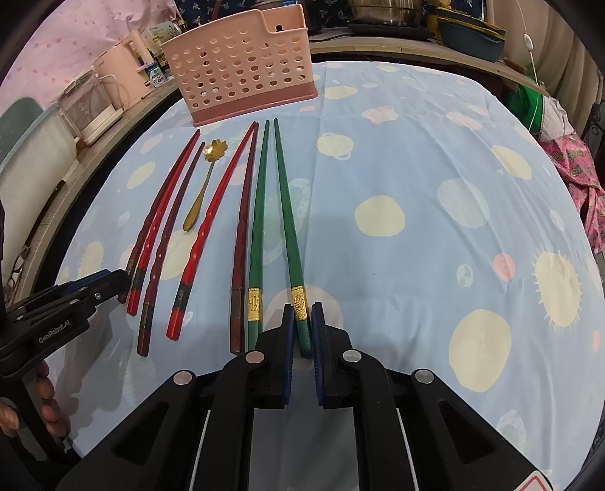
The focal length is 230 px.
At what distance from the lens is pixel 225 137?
0.236 m

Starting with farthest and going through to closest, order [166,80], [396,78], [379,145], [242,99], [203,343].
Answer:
[166,80], [396,78], [242,99], [379,145], [203,343]

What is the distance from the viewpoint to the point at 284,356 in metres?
0.079

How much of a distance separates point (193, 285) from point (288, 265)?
68 mm

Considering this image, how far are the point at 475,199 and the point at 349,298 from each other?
125mm

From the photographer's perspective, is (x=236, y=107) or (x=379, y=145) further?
(x=236, y=107)

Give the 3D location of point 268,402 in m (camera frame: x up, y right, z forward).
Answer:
(-0.047, -0.011, 0.063)

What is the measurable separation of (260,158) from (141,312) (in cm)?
16.5

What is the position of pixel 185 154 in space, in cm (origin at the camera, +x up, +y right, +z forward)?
(11.8, -14.1, 23.5)

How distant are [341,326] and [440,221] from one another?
0.095 m

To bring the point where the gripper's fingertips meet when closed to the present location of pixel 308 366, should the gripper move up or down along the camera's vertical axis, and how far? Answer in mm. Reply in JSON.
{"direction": "down", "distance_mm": 21}

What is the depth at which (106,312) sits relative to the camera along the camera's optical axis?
0.489 ft

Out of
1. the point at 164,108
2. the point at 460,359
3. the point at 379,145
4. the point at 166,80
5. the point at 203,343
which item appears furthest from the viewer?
the point at 166,80

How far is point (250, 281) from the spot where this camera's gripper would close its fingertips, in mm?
40

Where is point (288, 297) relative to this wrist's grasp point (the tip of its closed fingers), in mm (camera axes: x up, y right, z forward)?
(12, -10, 2)

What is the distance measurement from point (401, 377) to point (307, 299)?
7.0cm

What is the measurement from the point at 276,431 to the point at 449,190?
0.634ft

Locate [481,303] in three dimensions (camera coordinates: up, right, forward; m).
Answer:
(-0.029, 0.103, 0.106)

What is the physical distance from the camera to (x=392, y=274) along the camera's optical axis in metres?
0.126

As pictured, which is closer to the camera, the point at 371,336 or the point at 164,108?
the point at 371,336

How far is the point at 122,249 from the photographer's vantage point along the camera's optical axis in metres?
0.182

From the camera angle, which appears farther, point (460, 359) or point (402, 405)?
point (460, 359)

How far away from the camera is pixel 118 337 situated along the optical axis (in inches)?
5.32

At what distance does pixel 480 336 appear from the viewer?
97mm

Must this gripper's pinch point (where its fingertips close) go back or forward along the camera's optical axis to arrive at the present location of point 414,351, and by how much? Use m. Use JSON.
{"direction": "back", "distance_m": 0.026}

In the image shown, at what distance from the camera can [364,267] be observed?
0.431ft

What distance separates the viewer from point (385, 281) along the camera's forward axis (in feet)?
0.410
